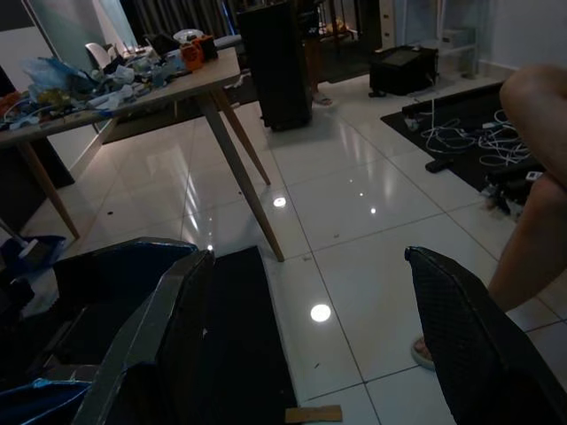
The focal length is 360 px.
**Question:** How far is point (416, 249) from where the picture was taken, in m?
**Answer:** 0.112 m

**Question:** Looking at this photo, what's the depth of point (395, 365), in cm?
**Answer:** 93.5 cm

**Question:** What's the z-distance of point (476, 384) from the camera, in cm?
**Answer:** 7.6 cm

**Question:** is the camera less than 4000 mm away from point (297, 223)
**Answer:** Yes

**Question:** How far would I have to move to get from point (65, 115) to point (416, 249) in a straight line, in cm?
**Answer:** 127.7 cm

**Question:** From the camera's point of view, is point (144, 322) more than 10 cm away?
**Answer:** No

